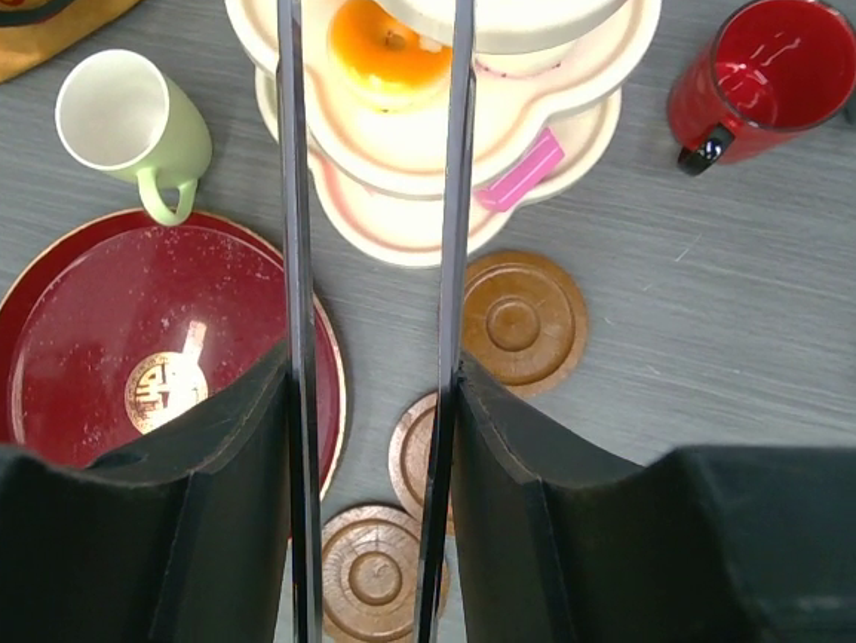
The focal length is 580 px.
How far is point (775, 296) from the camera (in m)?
0.425
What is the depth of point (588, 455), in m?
0.078
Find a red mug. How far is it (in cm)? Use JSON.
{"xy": [775, 74], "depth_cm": 41.4}
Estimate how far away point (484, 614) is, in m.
0.078
